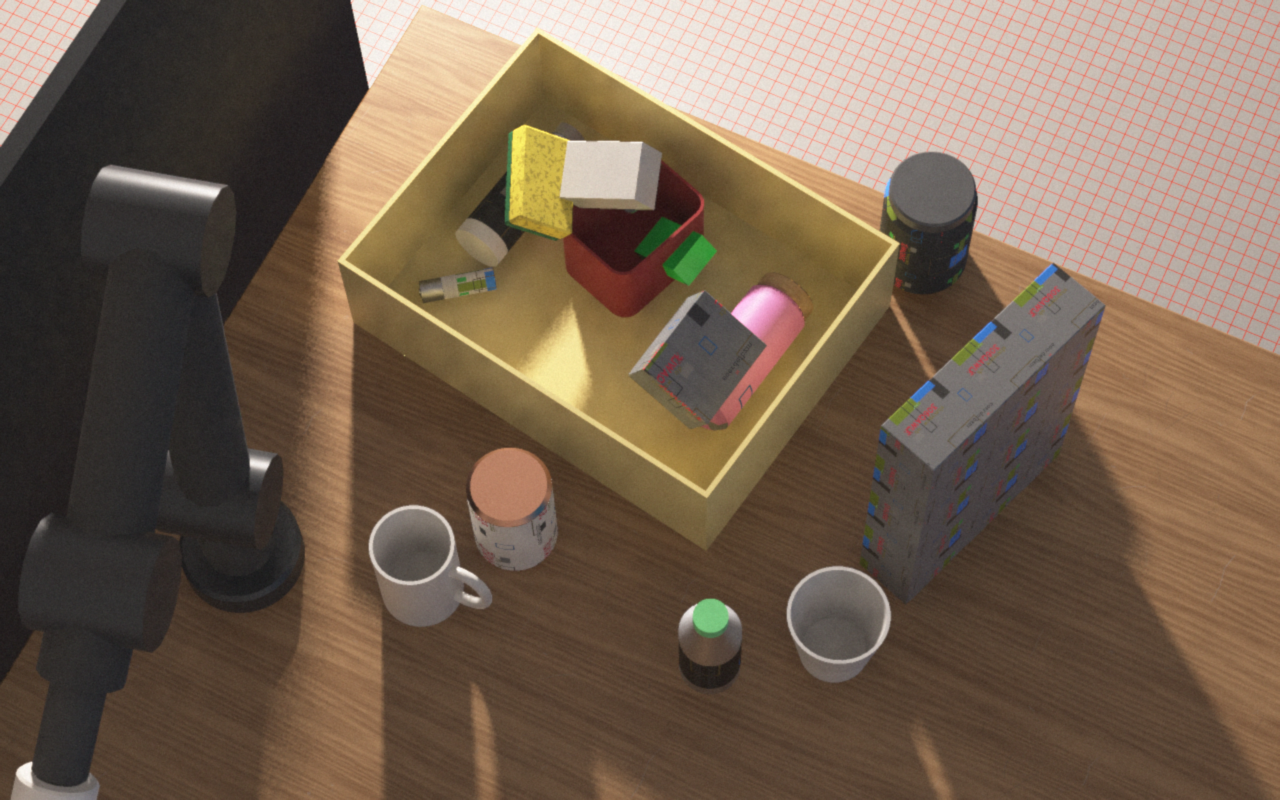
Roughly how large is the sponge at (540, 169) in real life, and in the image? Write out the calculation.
True span ≈ 9.6 cm
Edge pixels: (537, 234), (542, 131)
Apparent span = √((542 − 537)² + (234 − 131)²) = 103 px
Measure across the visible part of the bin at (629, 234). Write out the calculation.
True span ≈ 13.7 cm
Edge pixels: (583, 287), (681, 177)
Apparent span = √((681 − 583)² + (287 − 177)²) = 147 px
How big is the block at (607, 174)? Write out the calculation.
True span ≈ 8.7 cm
Edge pixels: (563, 173), (658, 176)
Apparent span = √((658 − 563)² + (176 − 173)²) = 95 px
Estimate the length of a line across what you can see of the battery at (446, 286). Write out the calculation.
True span ≈ 7.0 cm
Edge pixels: (419, 292), (494, 278)
Apparent span = √((494 − 419)² + (292 − 278)²) = 76 px
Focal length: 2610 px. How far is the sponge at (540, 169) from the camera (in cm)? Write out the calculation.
Distance from the camera = focal length × true span / apparent span = 2610 × 9.6 / 103 = 243.3 cm
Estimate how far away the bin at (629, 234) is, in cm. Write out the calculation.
Distance from the camera = focal length × true span / apparent span = 2610 × 13.7 / 147 = 243.2 cm
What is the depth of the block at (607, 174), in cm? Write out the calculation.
Distance from the camera = focal length × true span / apparent span = 2610 × 8.7 / 95 = 239.0 cm
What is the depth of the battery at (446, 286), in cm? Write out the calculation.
Distance from the camera = focal length × true span / apparent span = 2610 × 7.0 / 76 = 240.4 cm
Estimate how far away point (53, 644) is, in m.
1.813
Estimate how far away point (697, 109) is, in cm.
335.7
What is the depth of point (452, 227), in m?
2.472
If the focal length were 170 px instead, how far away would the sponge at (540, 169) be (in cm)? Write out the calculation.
Distance from the camera = focal length × true span / apparent span = 170 × 9.6 / 103 = 15.8 cm
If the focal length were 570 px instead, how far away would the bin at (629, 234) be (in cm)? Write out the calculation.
Distance from the camera = focal length × true span / apparent span = 570 × 13.7 / 147 = 53.1 cm
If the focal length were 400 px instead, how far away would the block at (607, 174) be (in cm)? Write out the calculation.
Distance from the camera = focal length × true span / apparent span = 400 × 8.7 / 95 = 36.6 cm
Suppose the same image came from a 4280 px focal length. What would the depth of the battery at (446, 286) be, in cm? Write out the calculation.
Distance from the camera = focal length × true span / apparent span = 4280 × 7.0 / 76 = 394.2 cm
